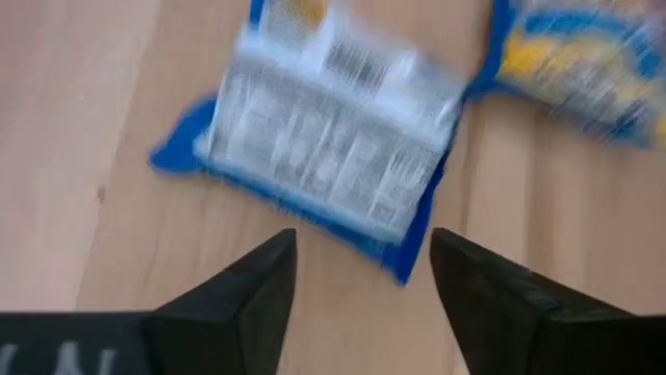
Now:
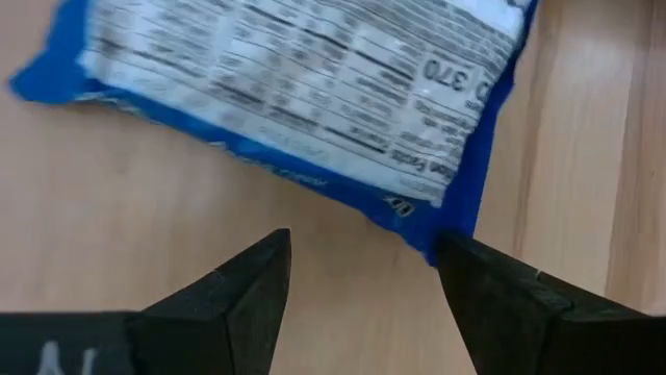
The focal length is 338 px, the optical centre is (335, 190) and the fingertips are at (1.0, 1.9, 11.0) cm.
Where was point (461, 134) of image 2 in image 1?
[412, 204]
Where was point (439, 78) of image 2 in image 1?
[398, 171]
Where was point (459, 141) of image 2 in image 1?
[410, 207]
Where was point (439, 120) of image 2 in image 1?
[399, 195]
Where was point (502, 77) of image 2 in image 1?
[435, 172]
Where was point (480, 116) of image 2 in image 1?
[422, 193]
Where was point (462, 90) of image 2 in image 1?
[411, 178]
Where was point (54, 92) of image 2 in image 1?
[177, 163]
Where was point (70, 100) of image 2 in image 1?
[186, 168]
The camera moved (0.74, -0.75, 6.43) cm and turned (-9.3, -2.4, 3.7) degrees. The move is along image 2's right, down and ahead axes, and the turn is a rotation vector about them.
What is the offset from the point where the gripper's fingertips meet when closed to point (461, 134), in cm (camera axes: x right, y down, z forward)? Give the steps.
Match in image 1: (412, 204)
Lens distortion: small
With the camera's turn undone = (412, 204) rotated by (9.3, 2.4, -3.7) degrees = (427, 143)
Parallax in x = 427 - 461 = -34 px
Pixels from centre = 427 - 335 = 92 px
Depth = (focal length × move right - pixels from centre × move ahead) / parallax = (338 × 0.74 - 92 × 6.43) / (-34) = (250.12 - 591.56) / (-34) = -341.44 / (-34) = 10.0 cm
Right of the camera = (x - centre x) × depth / focal length = (461 - 335) × 10.0 / 338 = 3.7 cm
Down from the camera = (y - centre y) × depth / focal length = (134 - 190) × 10.0 / 338 = -1.7 cm
Offset = (right, down, depth) - fingertips = (3.7, -1.7, 10.0) - (1.0, 1.9, 11.0) = (2.7, -3.6, -1.0) cm
If I closed now, would that point be between the fingertips? no
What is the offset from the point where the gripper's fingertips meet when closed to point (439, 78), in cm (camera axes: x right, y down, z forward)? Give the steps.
Match in image 1: (398, 171)
Lens distortion: small
With the camera's turn undone = (398, 171) rotated by (9.3, 2.4, -3.7) degrees = (411, 110)
Parallax in y = 110 - 78 = 32 px
Pixels from centre = 110 - 190 = -80 px
Depth = (focal length × move down - pixels from centre × move ahead) / parallax = (338 × (-0.75) - (-80) × 6.43) / 32 = (-253.5 - (-514.4)) / 32 = 260.9 / 32 = 8.2 cm
Right of the camera = (x - centre x) × depth / focal length = (439 - 335) × 8.2 / 338 = 2.5 cm
Down from the camera = (y - centre y) × depth / focal length = (78 - 190) × 8.2 / 338 = -2.7 cm
Offset = (right, down, depth) - fingertips = (2.5, -2.7, 8.2) - (1.0, 1.9, 11.0) = (1.5, -4.6, -2.8) cm
If I closed now, would that point be between the fingertips? no
